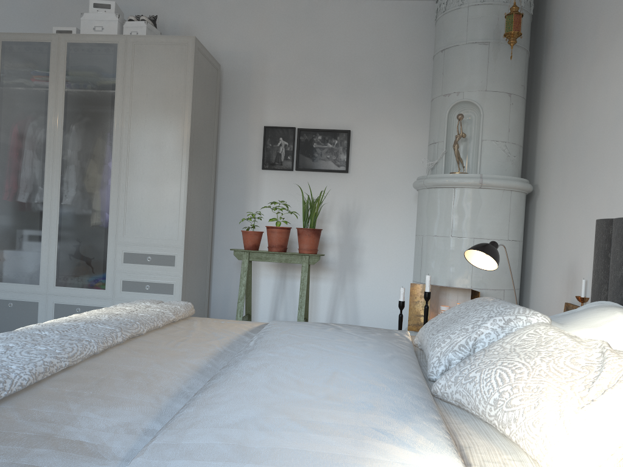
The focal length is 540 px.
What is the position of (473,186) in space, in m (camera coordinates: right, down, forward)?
(1.00, -0.35, 3.34)

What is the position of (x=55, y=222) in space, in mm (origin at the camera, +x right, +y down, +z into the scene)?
(-1755, -145, 3692)

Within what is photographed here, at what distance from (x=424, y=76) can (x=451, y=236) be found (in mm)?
1437

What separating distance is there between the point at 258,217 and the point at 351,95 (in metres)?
1.25

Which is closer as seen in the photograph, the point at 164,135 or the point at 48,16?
the point at 164,135

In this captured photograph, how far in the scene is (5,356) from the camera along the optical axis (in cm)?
123

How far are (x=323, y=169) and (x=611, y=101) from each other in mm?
2135

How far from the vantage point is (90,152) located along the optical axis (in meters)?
6.20

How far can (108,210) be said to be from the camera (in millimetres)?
6118

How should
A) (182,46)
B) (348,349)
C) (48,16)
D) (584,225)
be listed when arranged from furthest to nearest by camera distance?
1. (48,16)
2. (182,46)
3. (584,225)
4. (348,349)

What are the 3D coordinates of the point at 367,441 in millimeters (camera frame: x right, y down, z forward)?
(97, 342, 930)

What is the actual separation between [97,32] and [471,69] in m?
2.57

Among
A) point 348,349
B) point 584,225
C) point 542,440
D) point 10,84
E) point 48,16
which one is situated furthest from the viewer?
point 10,84

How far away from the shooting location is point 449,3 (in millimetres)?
3529

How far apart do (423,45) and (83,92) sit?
165 inches

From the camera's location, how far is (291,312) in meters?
4.28

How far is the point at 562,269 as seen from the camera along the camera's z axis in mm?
3034

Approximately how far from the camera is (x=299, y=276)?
4.27 meters

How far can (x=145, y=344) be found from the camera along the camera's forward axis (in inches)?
63.5

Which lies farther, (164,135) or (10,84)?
(10,84)

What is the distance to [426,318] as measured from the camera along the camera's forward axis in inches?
127

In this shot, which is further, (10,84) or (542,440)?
(10,84)

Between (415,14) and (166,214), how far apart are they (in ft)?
7.95
